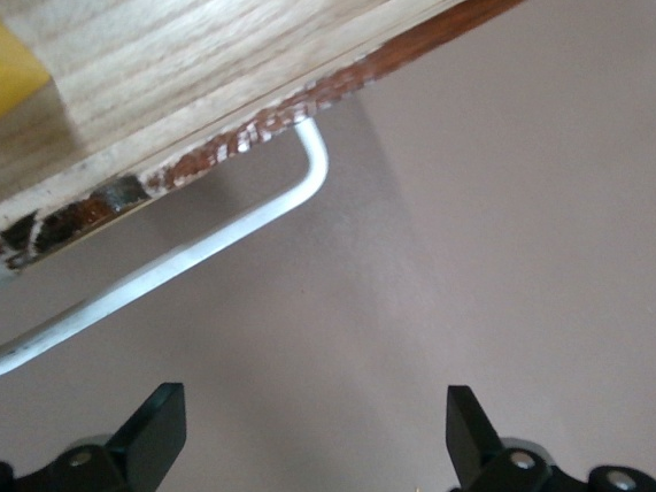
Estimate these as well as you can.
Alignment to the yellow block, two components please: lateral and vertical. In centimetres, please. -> Go 10.7 cm left and 12.1 cm up.
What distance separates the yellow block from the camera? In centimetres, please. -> Looks like 15.4 cm.
